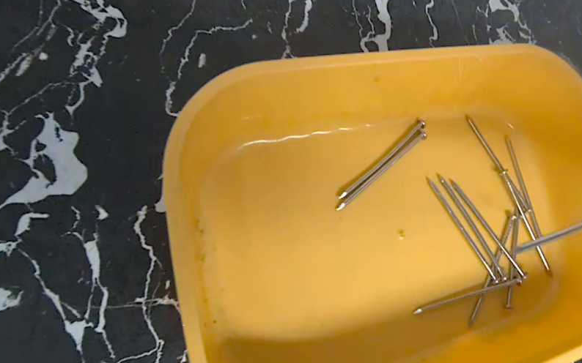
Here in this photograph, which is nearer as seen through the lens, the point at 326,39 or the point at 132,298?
the point at 132,298

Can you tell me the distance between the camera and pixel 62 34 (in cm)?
28.6

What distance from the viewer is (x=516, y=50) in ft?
0.853

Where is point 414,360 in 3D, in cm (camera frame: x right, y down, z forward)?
(7.0, 9.4, 27.1)

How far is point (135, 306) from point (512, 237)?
218 millimetres

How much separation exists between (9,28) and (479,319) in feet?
0.950

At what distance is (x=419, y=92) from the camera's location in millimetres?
280

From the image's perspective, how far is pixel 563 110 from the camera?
0.279 m

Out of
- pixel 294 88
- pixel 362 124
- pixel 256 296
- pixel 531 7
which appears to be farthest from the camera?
pixel 531 7

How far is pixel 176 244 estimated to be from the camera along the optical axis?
8.13 inches

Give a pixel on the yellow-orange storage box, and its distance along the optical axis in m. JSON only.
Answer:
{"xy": [181, 194], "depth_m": 0.214}

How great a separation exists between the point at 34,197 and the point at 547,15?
1.155ft

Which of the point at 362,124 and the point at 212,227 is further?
the point at 362,124

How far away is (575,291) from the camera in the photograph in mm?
279

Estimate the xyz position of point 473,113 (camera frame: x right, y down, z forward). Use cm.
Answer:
(12.3, -4.3, 31.4)

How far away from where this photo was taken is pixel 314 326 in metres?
0.269

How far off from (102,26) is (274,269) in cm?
15.1

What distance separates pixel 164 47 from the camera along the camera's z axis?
294 millimetres
